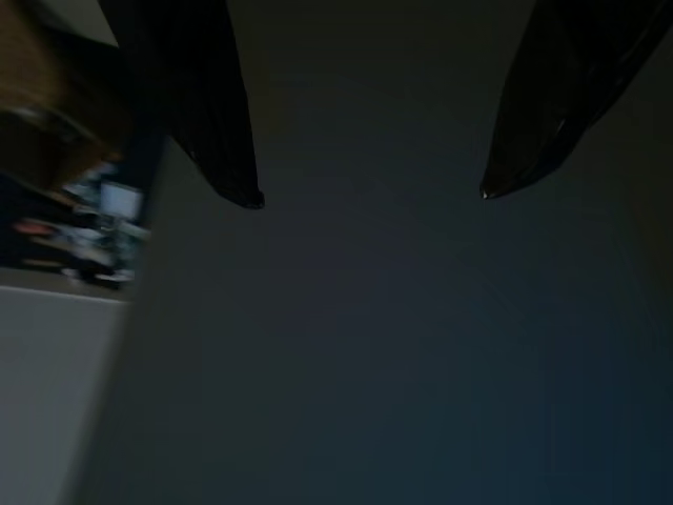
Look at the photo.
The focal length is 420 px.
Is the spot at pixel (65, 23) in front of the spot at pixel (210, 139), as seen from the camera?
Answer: no
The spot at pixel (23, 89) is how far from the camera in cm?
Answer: roughly 81.6 centimeters
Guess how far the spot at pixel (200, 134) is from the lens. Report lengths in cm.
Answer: roughly 7.6 centimeters
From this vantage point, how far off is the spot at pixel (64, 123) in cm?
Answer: roughly 95.4 centimeters
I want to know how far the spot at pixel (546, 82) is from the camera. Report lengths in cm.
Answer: roughly 8.0 centimeters
